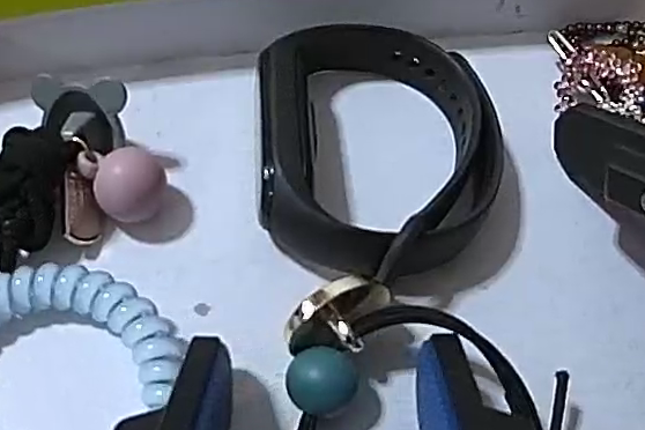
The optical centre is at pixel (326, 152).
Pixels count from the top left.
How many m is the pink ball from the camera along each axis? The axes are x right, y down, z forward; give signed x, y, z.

[-0.038, 0.002, 0.137]

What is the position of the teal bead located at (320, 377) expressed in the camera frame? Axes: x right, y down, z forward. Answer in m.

[0.000, 0.035, 0.119]

